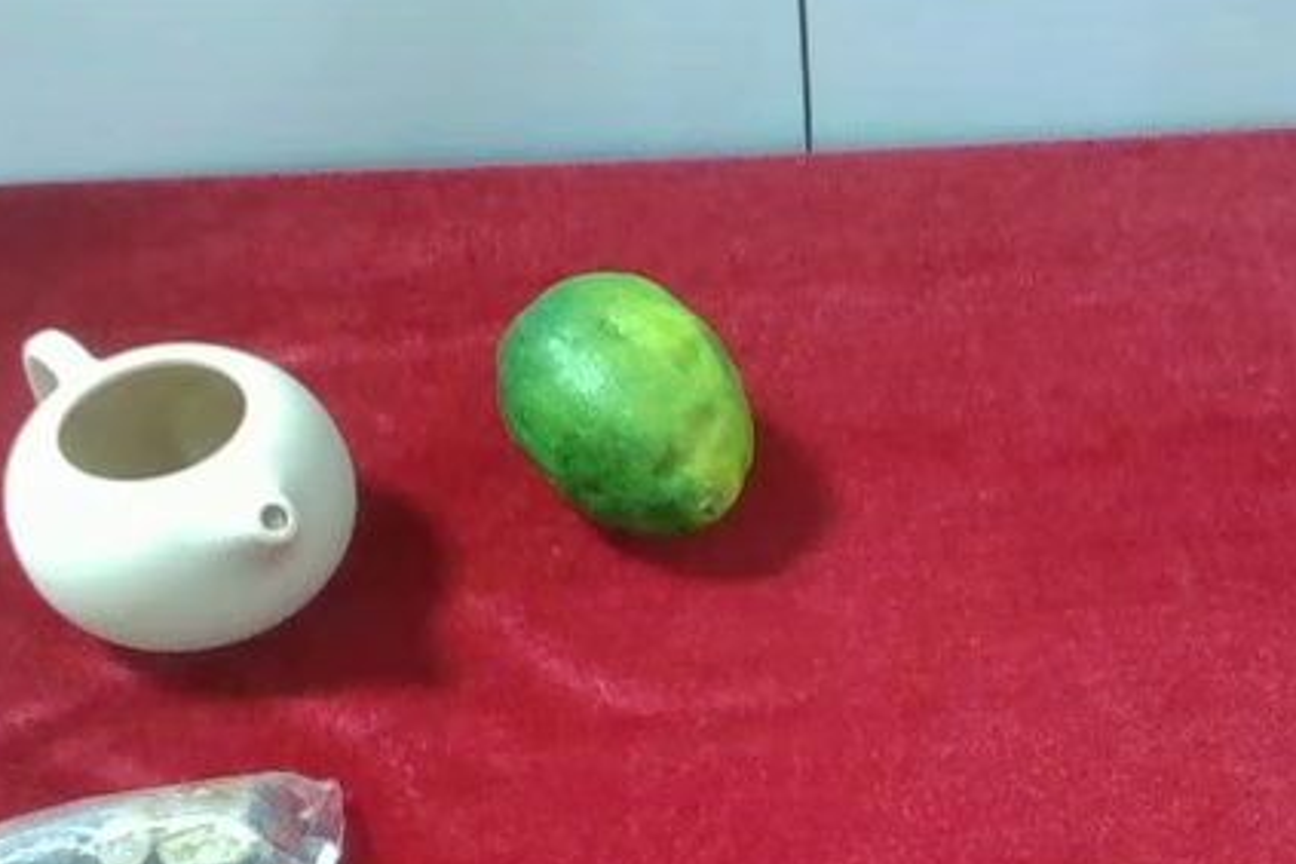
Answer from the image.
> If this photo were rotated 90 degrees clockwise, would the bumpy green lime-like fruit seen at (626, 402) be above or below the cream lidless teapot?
Below
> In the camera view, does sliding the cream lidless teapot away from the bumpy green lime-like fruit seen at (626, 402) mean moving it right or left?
Left
